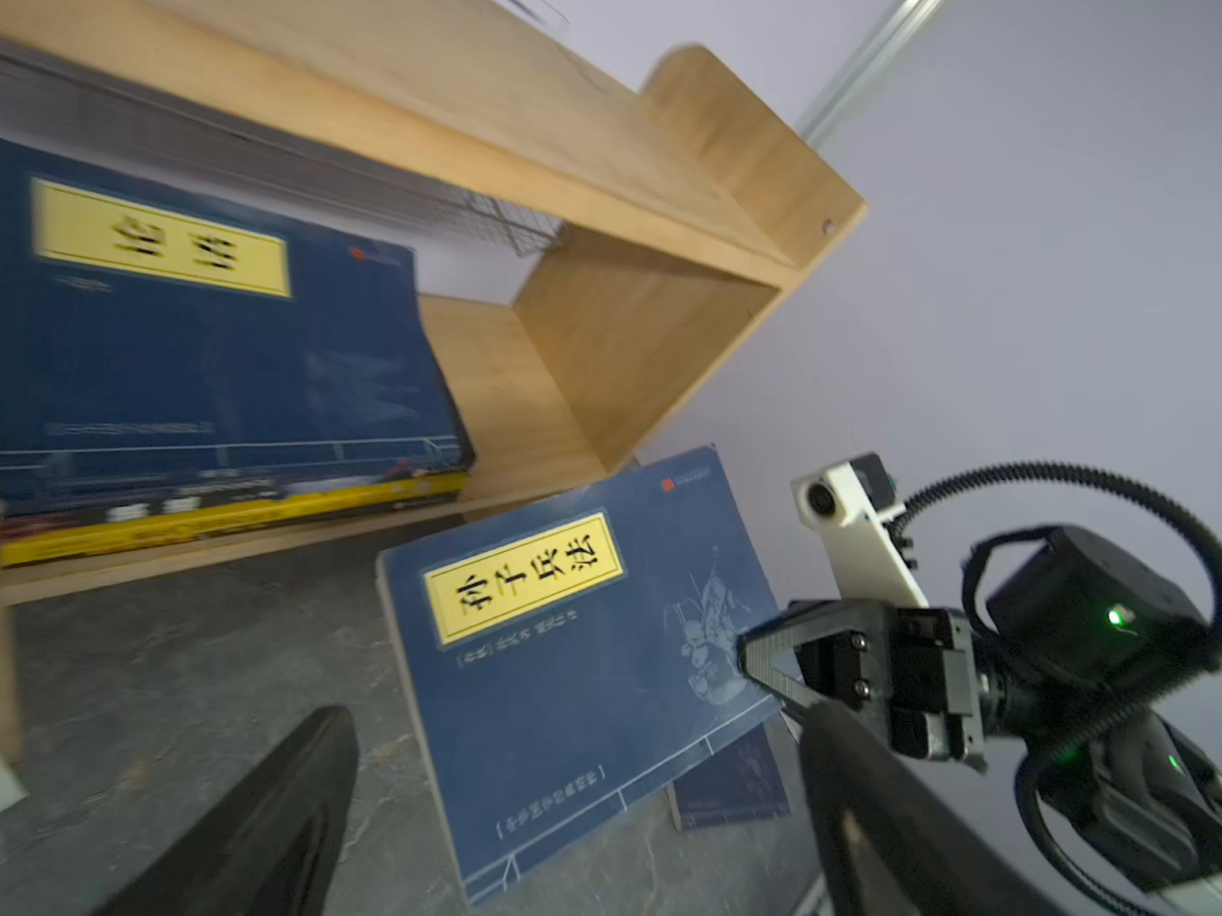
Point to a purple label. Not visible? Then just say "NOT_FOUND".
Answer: NOT_FOUND
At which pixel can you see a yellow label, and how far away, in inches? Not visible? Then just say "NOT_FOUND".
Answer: [526, 577], 9.4 inches
